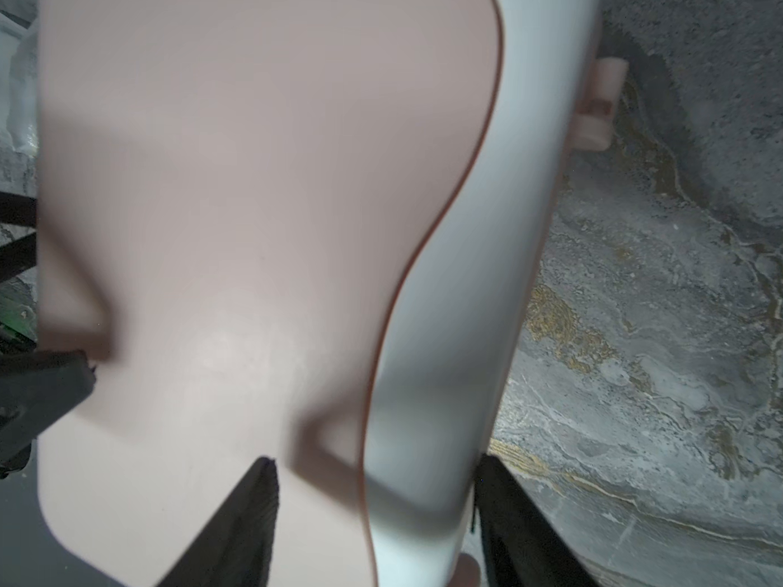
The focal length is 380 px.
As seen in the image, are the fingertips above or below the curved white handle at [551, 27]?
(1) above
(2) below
(2)

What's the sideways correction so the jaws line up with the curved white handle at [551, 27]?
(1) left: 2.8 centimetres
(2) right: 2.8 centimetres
(2)

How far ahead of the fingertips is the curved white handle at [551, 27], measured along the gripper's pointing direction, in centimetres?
1.2 centimetres

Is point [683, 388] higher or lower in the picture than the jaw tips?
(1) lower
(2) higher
(2)

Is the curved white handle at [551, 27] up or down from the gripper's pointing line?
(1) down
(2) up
(2)

